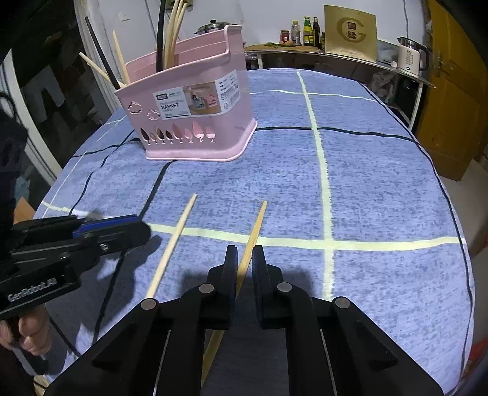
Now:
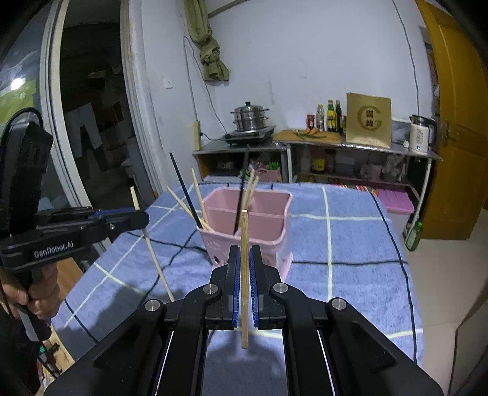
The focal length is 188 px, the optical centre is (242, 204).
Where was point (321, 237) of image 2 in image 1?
[299, 106]
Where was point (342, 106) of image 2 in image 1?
[320, 22]
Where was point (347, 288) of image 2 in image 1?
[349, 157]
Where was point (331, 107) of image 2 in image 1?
[308, 23]
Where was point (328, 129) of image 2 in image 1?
[305, 44]
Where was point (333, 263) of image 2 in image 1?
[320, 128]
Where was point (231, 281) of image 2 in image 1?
on the gripper
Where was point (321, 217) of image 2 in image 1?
[296, 92]
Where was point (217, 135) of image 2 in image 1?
hidden
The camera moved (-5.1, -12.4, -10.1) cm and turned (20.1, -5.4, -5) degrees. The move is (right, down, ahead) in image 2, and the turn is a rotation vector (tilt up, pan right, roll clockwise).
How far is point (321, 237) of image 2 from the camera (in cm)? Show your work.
Same point in image 1: (299, 106)
Lens distortion: too large to triangulate
Depth ≈ 38.8 cm
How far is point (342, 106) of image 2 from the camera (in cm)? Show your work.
Same point in image 1: (320, 22)
Lens distortion: too large to triangulate
Depth ≈ 119.6 cm
